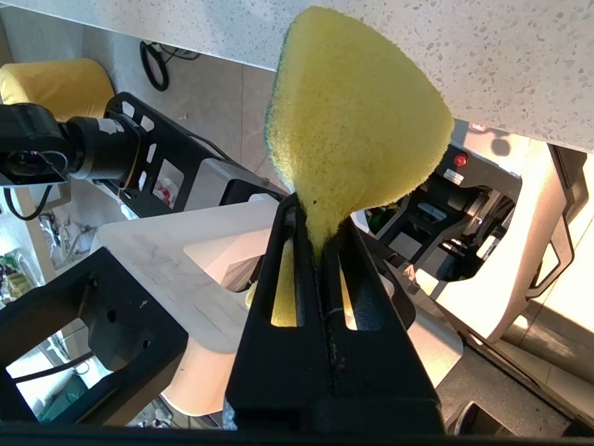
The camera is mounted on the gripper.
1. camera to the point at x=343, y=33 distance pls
Estimated at 11.1 centimeters.
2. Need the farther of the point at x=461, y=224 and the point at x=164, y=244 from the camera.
The farther one is the point at x=461, y=224.
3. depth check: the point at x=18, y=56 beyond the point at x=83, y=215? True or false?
false
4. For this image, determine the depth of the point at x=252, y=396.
It's roughly 7.4 centimeters from the lens.
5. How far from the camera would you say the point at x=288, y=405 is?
Estimated at 7.3 centimeters.
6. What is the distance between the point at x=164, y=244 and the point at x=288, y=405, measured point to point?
It's about 24.6 centimeters.
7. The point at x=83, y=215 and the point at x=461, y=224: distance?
That's roughly 317.0 centimeters.
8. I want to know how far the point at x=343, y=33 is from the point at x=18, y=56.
Estimated: 358.9 centimeters.
